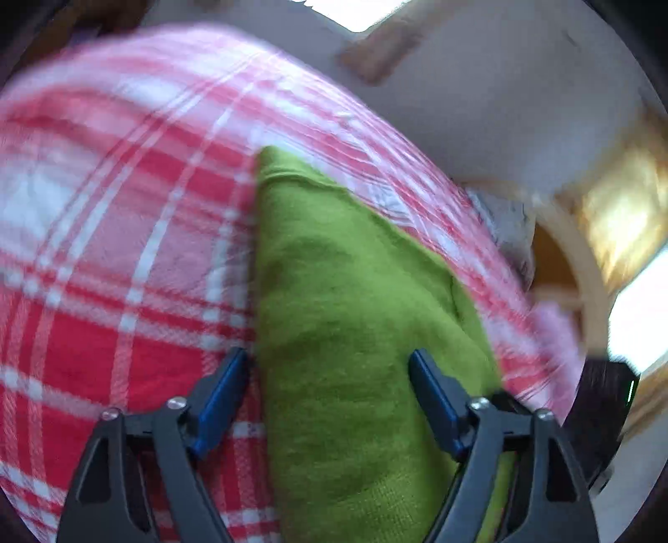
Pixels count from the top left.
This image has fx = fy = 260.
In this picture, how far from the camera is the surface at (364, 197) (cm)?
29
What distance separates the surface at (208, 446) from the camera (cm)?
6
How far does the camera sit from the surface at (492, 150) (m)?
1.72
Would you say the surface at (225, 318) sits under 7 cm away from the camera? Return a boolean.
False
